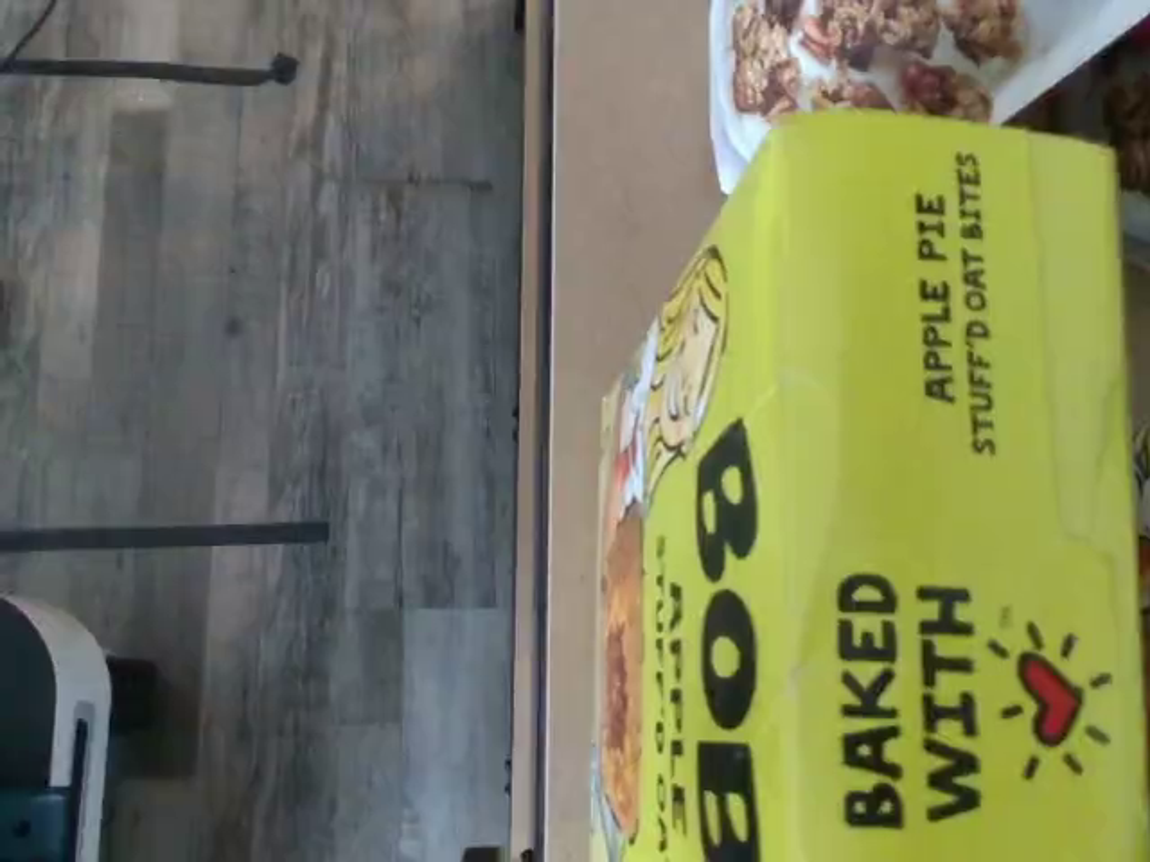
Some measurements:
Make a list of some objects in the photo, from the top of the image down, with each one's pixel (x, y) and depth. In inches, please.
1. granola snack bag: [771, 60]; 10.4 in
2. black metal bar: [283, 69]; 42.9 in
3. black metal bar: [306, 532]; 38.8 in
4. yellow snack box: [866, 579]; 5.1 in

